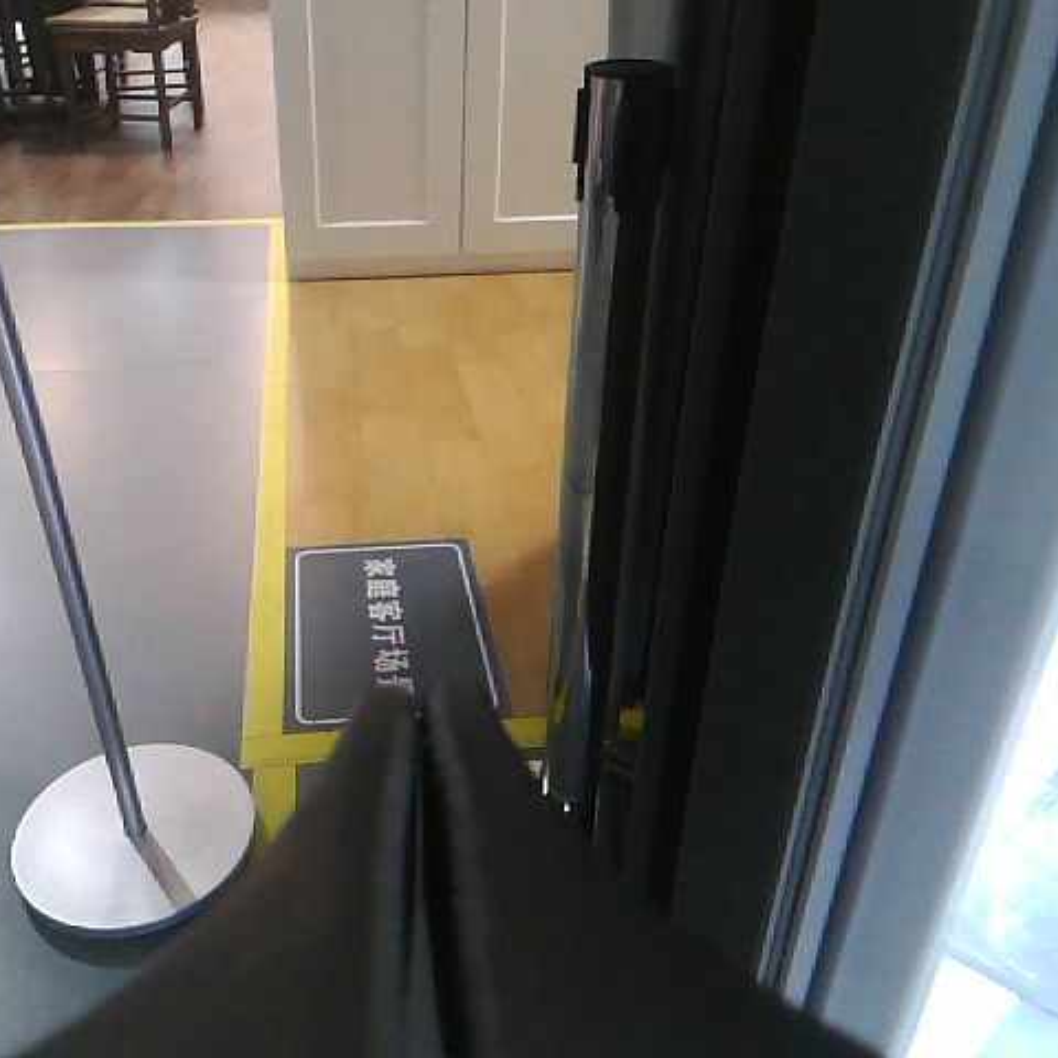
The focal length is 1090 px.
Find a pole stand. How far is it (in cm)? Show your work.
Pixel: (95, 880)
Opposite edges: (12, 872), (253, 811)
Size in pixels = √((253 − 12)² + (872 − 811)²) = 249 px
Real size ≈ 27.1 cm
Distance from the camera = focal length × real size ÷ size in pixels = 1090 × 27.1 ÷ 249 = 118.6 cm
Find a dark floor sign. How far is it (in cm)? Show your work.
Pixel: (384, 616)
Opposite edges: (289, 640), (487, 625)
Size in pixels = √((487 − 289)² + (640 − 625)²) = 199 px
Real size ≈ 30.2 cm
Distance from the camera = focal length × real size ÷ size in pixels = 1090 × 30.2 ÷ 199 = 165.4 cm
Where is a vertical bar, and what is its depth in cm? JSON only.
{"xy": [23, 402], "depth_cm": 98.5}
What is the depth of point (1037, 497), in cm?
27.9
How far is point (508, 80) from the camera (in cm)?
289.4
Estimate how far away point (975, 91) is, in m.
0.241
